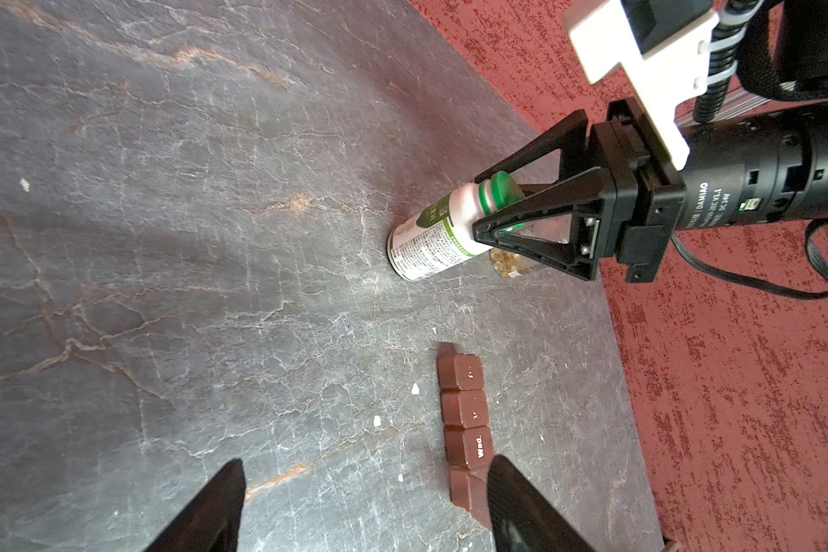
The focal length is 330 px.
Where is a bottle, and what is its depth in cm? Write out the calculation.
Position in the image: (433, 243)
Endpoints: (394, 269), (520, 188)
Span in pixels = √((520 - 394)² + (269 - 188)²) = 150 px
Real span ≈ 11.4 cm
Distance = focal length · real span / span in pixels = 330 · 11.4 / 150 = 25.1 cm
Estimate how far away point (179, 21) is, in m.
0.22
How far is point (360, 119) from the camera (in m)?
0.32
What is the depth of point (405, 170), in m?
0.34
